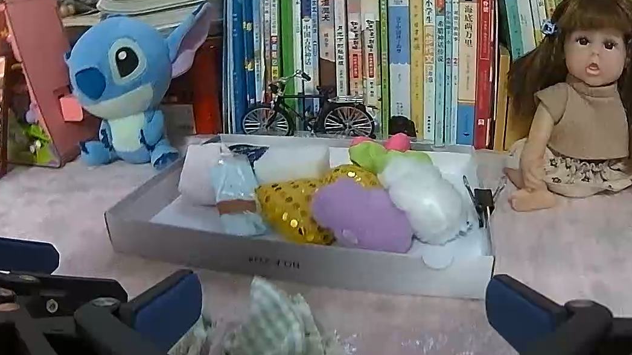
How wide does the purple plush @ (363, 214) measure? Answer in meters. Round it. Approx. 0.08m
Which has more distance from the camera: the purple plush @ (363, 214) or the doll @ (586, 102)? The doll
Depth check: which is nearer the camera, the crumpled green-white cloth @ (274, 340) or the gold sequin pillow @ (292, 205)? The crumpled green-white cloth
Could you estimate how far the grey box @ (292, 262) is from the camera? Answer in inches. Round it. Approx. 12in
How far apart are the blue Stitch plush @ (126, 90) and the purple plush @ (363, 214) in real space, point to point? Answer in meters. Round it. Approx. 0.33m
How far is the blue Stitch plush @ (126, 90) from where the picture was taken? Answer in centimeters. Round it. Approx. 47cm
